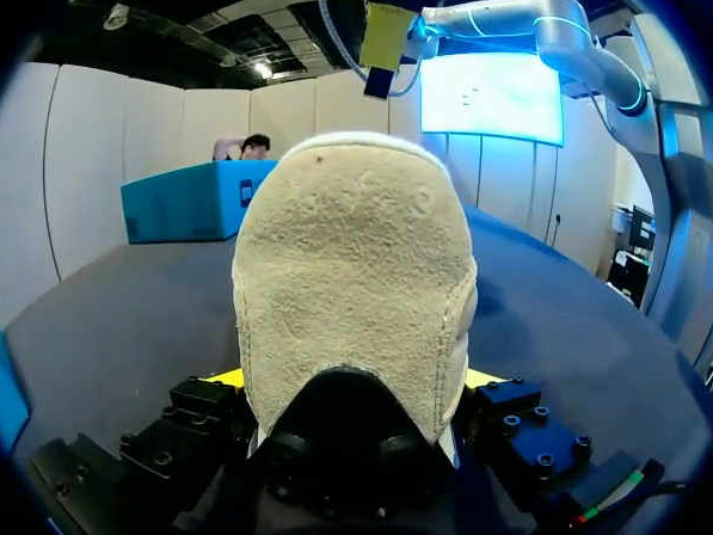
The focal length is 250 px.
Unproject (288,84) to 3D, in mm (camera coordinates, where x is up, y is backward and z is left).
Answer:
(1970, -2118, 730)

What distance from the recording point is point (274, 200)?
5.7 cm

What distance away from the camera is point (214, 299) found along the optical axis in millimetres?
219

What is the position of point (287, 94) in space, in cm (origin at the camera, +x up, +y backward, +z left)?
(184.0, -216.2, 73.7)

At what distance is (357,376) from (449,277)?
0.033 meters

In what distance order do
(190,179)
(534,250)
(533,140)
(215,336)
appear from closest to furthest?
(215,336) → (190,179) → (534,250) → (533,140)

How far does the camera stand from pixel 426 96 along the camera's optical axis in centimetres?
153.9

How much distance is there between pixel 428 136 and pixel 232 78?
4083 mm

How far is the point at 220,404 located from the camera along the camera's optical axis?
62 millimetres

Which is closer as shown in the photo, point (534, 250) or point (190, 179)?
point (190, 179)

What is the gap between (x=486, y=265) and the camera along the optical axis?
0.313 meters

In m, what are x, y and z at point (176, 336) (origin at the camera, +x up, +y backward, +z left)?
(-0.055, -0.161, 0.146)

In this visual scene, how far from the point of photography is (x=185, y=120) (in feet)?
5.723

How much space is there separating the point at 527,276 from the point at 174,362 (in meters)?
0.390

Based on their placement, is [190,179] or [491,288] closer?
[491,288]

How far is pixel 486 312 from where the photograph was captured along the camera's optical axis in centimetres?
20.6

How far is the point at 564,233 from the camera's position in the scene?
182.4 cm

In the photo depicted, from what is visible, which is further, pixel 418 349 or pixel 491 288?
pixel 491 288

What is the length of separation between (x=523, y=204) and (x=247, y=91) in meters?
3.116

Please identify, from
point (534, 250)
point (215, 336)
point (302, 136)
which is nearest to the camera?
point (215, 336)

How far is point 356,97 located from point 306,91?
1.893ft

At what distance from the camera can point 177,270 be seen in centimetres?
27.9

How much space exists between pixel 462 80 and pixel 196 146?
244.1 centimetres
